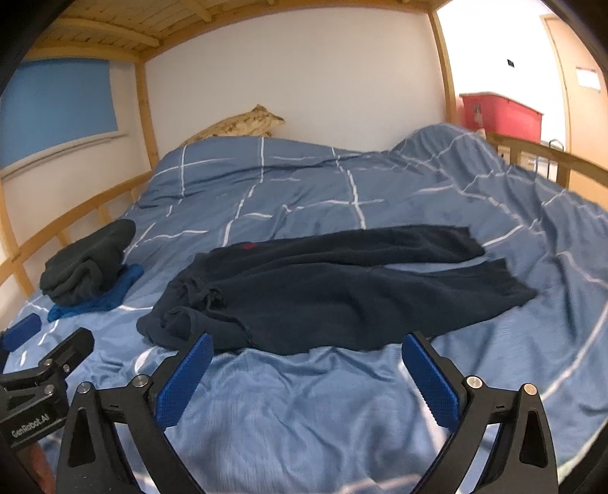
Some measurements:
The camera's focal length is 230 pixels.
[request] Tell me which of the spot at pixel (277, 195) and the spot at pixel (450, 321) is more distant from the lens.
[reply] Between the spot at pixel (277, 195) and the spot at pixel (450, 321), the object deeper in the scene is the spot at pixel (277, 195).
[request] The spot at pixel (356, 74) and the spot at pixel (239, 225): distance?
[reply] Between the spot at pixel (356, 74) and the spot at pixel (239, 225), the distance is 1132 millimetres.
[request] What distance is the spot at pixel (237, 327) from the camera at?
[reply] The camera is separated from the spot at pixel (237, 327) by 227 millimetres.
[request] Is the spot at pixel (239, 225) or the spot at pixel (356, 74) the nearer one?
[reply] Measured from the camera, the closer of the spot at pixel (239, 225) and the spot at pixel (356, 74) is the spot at pixel (239, 225).
